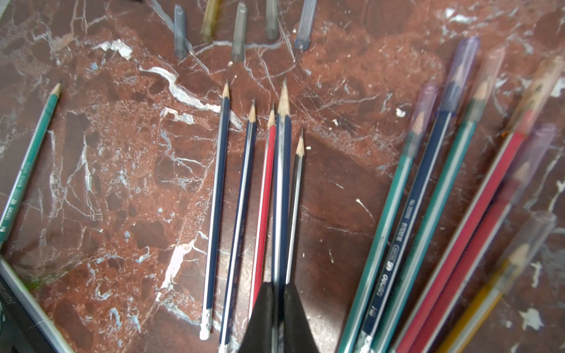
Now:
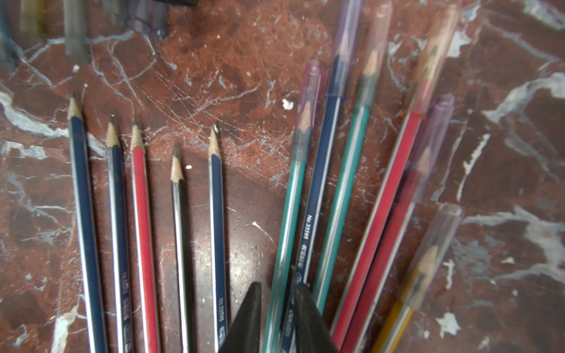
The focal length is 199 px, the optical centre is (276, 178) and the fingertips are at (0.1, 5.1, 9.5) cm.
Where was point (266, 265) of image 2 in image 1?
[363, 236]
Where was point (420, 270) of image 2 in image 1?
[511, 261]
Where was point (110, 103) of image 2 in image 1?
[252, 91]
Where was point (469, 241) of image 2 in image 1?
[558, 249]
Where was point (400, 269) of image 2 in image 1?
[489, 261]
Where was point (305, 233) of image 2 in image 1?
[407, 213]
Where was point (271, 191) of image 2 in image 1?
[376, 177]
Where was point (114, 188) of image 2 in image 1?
[248, 153]
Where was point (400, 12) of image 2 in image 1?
[508, 56]
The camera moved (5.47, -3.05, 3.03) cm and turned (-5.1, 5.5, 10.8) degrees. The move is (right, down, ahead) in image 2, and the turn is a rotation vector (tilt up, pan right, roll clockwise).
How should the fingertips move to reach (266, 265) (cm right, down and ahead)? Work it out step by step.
Match in image 1: (363, 236)
Lens distortion: small
Without the rotation = (363, 236) rotated by (5.1, -5.5, -10.8) degrees = (347, 201)
Shift in x = 347 - 266 = 81 px
Pixels from centre = 347 - 276 = 71 px
Depth = (focal length * move right - pixels from centre * move ahead) / shift = (199 * 5.47 - 71 * 3.03) / 81 = (1088.53 - 215.13) / 81 = 873.4 / 81 = 10.8 cm
Right of the camera ~ -0.5 cm
Down from the camera ~ 4.5 cm
Offset = (right, down, depth) - fingertips = (-0.5, 4.5, 10.8) - (0.1, 5.1, 9.5) = (-0.6, -0.6, 1.3) cm
Would the fingertips close on that exact spot? maybe
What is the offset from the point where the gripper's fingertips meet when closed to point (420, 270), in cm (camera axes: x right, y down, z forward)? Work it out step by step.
Match in image 1: (511, 261)
Lens distortion: small
Without the rotation = (511, 261) rotated by (5.1, -5.5, -10.8) degrees = (474, 196)
Shift in y = 196 - 270 = -74 px
Pixels from centre = 196 - 178 = 18 px
Depth = (focal length * move down - pixels from centre * move ahead) / shift = (199 * (-3.05) - 18 * 3.03) / (-74) = (-606.95 - 54.54) / (-74) = -661.49 / (-74) = 8.9 cm
Right of the camera ~ 6.5 cm
Down from the camera ~ 3.9 cm
Offset = (right, down, depth) - fingertips = (6.5, 3.9, 8.9) - (0.1, 5.1, 9.5) = (6.4, -1.2, -0.6) cm
Would the fingertips close on that exact spot? no
